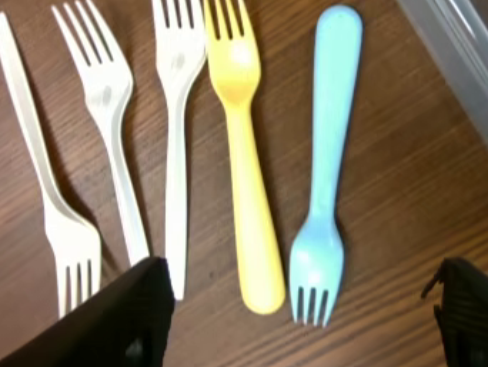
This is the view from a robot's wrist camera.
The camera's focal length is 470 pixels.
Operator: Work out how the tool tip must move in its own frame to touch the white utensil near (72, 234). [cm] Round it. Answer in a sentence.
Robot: The TCP reaches the white utensil near (72, 234) after a tool-frame translation of 12 cm to the left, 9 cm down and 11 cm forward.
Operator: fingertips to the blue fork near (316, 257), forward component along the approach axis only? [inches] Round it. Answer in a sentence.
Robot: For the fingertips to be even with the blue fork near (316, 257), the arm must advance 4 in.
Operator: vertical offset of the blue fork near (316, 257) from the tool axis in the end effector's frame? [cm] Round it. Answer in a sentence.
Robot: The TCP, moving up or down in the end effector's frame to center on the blue fork near (316, 257), needs to go 8 cm down.
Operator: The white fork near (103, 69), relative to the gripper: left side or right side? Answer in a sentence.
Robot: With the gripper as reference, the white fork near (103, 69) sits to the left.
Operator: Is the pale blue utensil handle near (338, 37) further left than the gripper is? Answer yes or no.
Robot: No
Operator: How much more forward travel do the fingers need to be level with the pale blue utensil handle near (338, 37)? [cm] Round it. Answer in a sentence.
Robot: Looking down the gripper's axis, the fingertips are behind the pale blue utensil handle near (338, 37) by 14 cm.
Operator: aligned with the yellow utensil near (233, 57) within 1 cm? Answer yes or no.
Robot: No
